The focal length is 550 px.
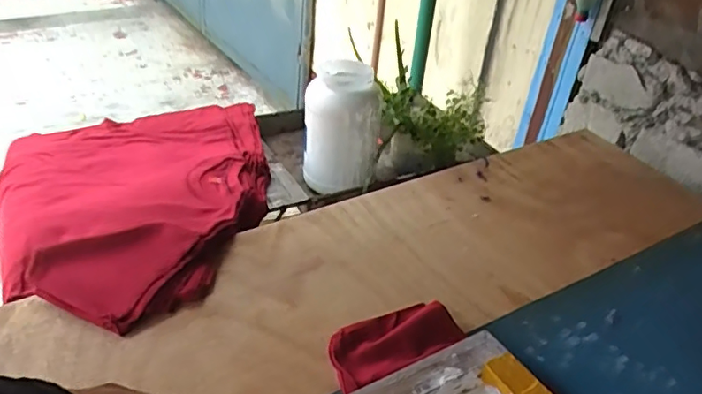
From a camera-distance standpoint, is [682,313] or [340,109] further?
[340,109]

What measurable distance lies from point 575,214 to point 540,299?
25.2 centimetres

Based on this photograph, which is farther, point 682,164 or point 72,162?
point 682,164

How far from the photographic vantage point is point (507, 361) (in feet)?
2.165

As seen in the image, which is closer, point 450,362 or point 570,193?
point 450,362

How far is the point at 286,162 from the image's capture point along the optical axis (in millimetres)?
1252

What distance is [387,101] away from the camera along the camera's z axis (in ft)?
3.971

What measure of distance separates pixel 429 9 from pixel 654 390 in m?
1.335

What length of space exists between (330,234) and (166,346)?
30.8cm

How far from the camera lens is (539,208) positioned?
3.299 feet

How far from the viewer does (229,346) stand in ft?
2.324

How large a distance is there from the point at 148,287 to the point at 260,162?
38.6 centimetres

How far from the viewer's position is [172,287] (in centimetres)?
76.0

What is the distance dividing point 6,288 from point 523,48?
4.926 feet

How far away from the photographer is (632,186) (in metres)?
1.083

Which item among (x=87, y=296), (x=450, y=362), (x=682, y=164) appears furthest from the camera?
(x=682, y=164)

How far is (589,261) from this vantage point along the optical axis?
890mm

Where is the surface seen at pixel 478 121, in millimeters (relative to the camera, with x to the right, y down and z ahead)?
(285, -169, 1230)

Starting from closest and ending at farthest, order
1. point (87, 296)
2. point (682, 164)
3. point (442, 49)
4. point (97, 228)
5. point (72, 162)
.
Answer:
1. point (87, 296)
2. point (97, 228)
3. point (72, 162)
4. point (682, 164)
5. point (442, 49)

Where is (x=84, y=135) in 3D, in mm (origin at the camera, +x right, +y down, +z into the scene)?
(-534, -123, 1102)

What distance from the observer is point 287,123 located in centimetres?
137.3

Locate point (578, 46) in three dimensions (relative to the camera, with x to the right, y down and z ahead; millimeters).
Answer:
(588, -389, 1423)

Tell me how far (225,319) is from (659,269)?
0.677 m
